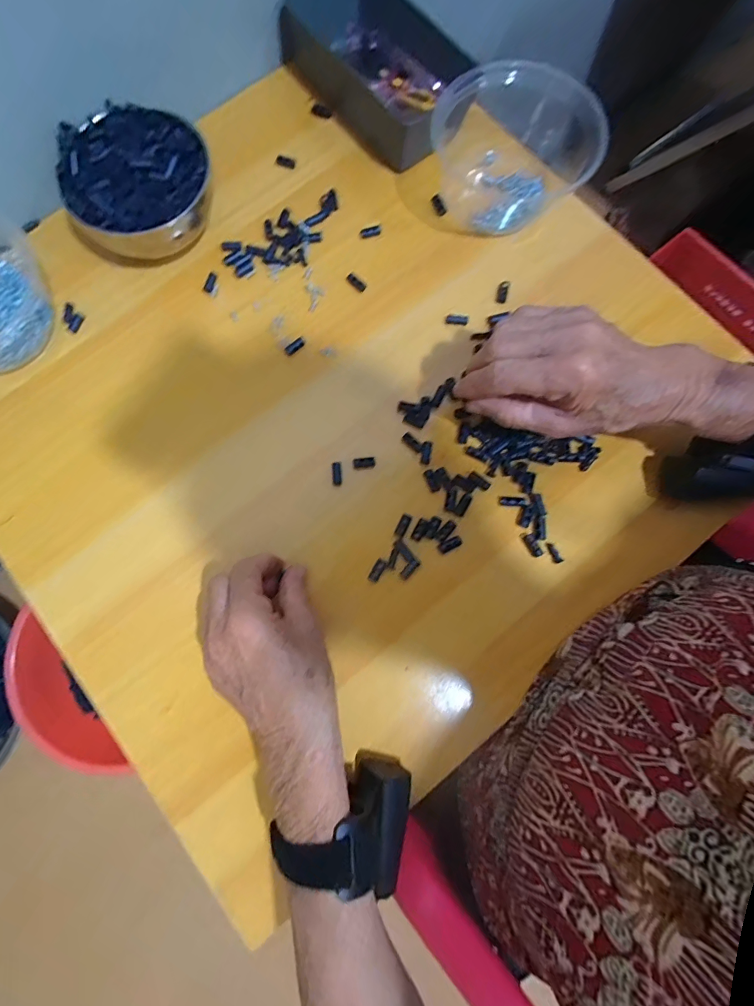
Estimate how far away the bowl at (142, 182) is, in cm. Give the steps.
Opposite edges: (132, 104), (132, 261)
True size ≈ 13.5 cm
Apparent size = 261 - 104 = 157 px
Focal length ≈ 420 px
Depth = focal length × true size / apparent size = 420 × 13.5 / 157 = 36.1 cm
